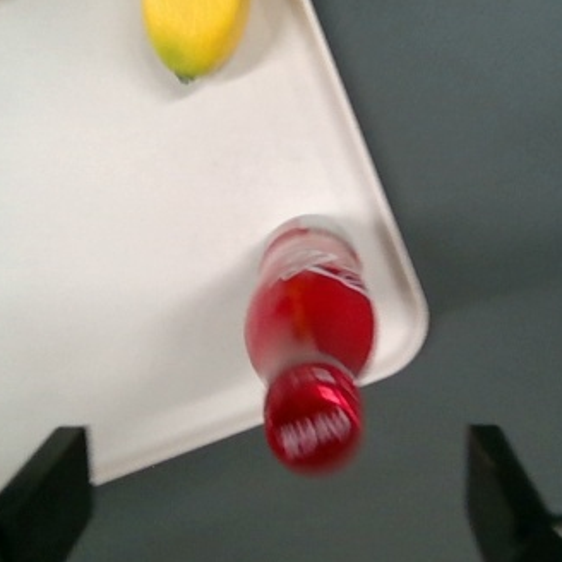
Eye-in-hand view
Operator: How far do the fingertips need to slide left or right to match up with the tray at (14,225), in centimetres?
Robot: Left: 15.5 cm.
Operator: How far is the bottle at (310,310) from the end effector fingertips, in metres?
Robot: 0.093 m.
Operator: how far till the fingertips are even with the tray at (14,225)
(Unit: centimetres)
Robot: 20.9 cm.
